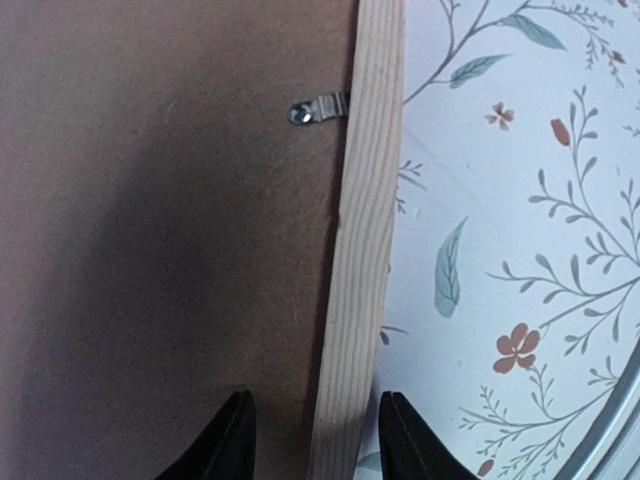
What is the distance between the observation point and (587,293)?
96 mm

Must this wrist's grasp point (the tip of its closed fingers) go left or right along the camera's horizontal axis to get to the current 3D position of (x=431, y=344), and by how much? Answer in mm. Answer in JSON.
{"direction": "right", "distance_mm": 37}

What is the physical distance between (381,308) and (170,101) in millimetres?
97

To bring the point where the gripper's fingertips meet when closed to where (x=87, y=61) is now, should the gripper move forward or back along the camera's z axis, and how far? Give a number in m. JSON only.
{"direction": "forward", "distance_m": 0.018}

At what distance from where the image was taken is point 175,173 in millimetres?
105

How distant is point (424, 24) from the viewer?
0.106 metres

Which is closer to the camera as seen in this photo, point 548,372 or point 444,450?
point 444,450

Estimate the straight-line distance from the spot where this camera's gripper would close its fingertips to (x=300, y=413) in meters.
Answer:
0.010

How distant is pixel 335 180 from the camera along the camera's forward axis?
3.98 inches

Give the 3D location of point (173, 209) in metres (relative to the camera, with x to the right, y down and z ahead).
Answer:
(-0.047, -0.009, 0.106)

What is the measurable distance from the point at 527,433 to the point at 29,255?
21.4cm

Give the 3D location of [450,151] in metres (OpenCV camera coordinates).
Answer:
(0.044, -0.027, 0.104)

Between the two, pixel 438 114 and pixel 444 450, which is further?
pixel 438 114

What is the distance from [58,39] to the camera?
0.115m

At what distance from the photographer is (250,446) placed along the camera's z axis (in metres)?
0.081

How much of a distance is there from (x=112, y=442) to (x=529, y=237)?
178 millimetres

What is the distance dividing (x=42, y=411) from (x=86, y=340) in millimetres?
58

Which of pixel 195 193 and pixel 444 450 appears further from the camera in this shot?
pixel 195 193

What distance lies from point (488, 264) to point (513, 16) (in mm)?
100

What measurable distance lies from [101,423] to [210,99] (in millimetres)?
133

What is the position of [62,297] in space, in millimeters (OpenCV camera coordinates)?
(-101, 25, 108)

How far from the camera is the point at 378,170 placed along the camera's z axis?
0.324ft

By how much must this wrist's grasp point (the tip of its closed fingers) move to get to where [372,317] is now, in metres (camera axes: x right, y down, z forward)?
(0.016, -0.028, 0.004)

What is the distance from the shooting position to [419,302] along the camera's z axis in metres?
0.103

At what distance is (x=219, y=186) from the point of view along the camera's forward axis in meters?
0.104
